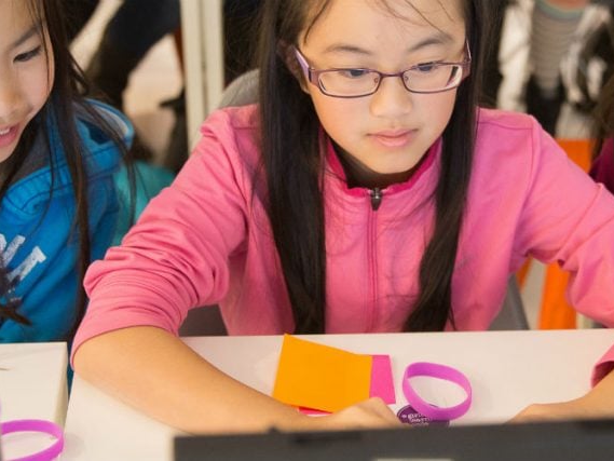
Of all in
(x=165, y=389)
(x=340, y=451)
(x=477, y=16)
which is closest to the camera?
(x=340, y=451)

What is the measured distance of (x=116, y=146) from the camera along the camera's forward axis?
135cm

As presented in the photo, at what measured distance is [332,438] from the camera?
1.39 ft

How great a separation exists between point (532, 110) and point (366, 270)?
1541mm

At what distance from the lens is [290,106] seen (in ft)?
3.86

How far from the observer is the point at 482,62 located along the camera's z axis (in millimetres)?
1152

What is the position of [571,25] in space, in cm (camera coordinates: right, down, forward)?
(67, -52, 252)

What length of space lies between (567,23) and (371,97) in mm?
1641

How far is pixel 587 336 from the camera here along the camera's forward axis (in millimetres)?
1027

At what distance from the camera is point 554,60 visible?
8.48ft

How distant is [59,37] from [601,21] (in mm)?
1705

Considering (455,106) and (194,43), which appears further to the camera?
(194,43)

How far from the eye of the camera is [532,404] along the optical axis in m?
0.90

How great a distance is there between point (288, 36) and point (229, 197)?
0.20m

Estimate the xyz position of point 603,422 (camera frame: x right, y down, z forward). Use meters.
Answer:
(0.13, 0.08, 0.43)

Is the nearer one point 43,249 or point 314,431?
point 314,431

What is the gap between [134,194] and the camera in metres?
1.33

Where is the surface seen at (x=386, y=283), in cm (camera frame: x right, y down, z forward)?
(10, 7, 124)

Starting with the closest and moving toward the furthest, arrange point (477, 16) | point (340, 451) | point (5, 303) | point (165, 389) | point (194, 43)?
point (340, 451)
point (165, 389)
point (477, 16)
point (5, 303)
point (194, 43)

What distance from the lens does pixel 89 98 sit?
1.37 metres

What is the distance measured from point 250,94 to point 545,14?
1.46 meters

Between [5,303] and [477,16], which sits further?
[5,303]

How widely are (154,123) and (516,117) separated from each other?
1.47 metres
